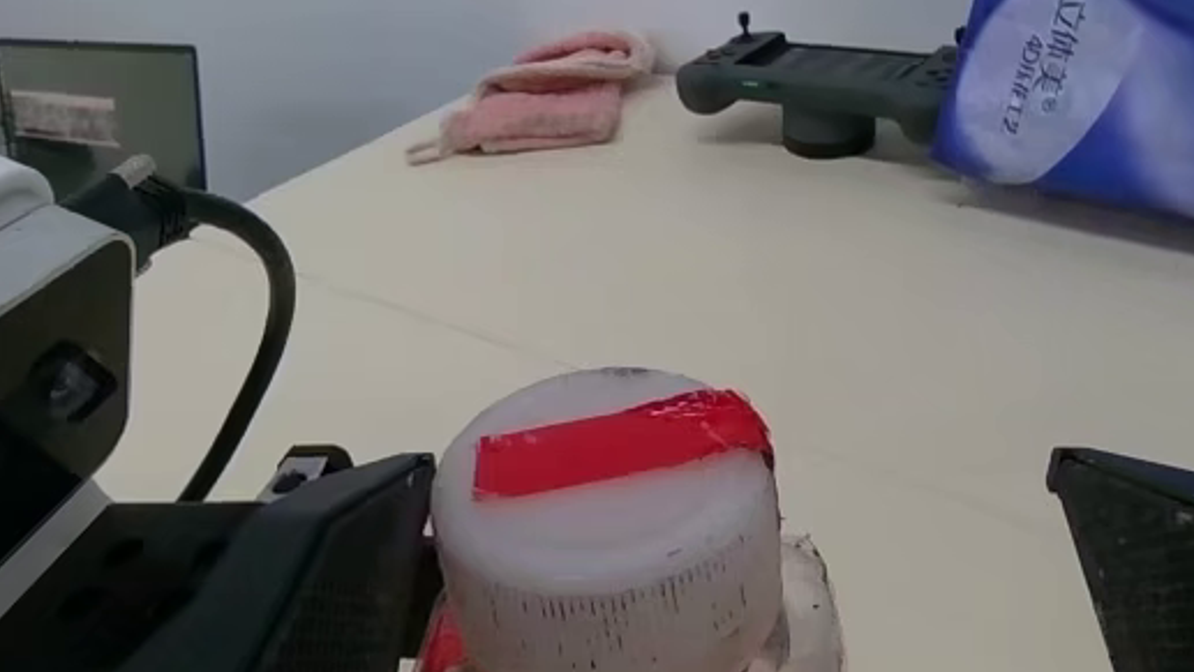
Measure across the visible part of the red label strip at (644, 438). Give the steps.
Actual span ≈ 3.2 cm
Edges: (477, 460), (763, 424)
Span in the image = sqrt((763 - 477)^2 + (460 - 424)^2) = 288 px
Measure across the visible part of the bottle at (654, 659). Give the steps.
Actual span ≈ 5.5 cm
Edges: (422, 646), (844, 670)
Span in the image = sqrt((844 - 422)^2 + (670 - 646)^2) = 423 px
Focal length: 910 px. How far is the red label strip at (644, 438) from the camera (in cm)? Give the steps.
Depth = focal length * actual span / span in the image = 910 * 3.2 / 288 = 10.1 cm
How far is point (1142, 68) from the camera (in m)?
0.437
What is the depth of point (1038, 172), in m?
0.480
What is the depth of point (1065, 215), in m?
0.513
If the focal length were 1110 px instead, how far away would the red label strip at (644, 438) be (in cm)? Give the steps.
Depth = focal length * actual span / span in the image = 1110 * 3.2 / 288 = 12.3 cm
